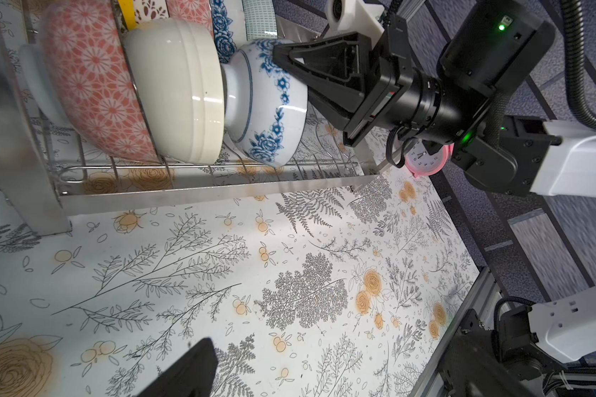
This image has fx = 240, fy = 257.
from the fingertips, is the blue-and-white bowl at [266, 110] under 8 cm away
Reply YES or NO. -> NO
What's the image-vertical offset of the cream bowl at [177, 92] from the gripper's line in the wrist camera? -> Up by 8.2 cm
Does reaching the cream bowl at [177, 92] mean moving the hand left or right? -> Left
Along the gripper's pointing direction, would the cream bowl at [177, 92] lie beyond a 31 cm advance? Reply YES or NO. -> NO
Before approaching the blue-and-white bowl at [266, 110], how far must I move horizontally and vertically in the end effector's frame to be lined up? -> Left by 5.3 cm, then up by 6.8 cm
